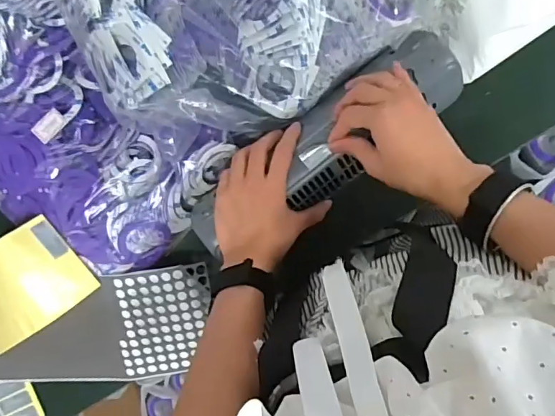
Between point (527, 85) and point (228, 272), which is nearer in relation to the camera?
point (228, 272)

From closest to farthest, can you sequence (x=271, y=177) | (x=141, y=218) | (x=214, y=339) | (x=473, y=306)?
(x=473, y=306)
(x=214, y=339)
(x=271, y=177)
(x=141, y=218)

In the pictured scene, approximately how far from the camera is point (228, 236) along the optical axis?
0.462 meters

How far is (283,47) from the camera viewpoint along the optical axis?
1.560 feet

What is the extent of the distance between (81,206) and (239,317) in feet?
0.859

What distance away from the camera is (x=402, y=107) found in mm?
402

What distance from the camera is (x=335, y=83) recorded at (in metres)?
0.503

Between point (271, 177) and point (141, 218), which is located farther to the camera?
point (141, 218)

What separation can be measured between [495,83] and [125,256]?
45.3cm

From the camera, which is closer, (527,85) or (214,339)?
(214,339)

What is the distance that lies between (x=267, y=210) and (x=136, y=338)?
247 millimetres

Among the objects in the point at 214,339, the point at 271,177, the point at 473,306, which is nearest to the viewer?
the point at 473,306

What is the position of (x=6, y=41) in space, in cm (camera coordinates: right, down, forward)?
(-29.8, -18.2, 53.2)

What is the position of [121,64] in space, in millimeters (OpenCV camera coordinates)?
(-147, -135, 457)

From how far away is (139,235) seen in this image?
53.3 cm

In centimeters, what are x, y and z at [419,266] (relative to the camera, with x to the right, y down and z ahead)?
(9.3, 3.8, 31.2)

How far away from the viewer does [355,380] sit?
0.273 metres

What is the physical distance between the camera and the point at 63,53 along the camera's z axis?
1.756 feet

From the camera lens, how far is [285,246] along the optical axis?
473 millimetres

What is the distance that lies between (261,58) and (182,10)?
91mm

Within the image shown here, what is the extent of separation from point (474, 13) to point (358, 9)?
0.114 metres

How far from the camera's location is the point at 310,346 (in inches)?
12.12

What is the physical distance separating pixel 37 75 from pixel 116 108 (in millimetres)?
117
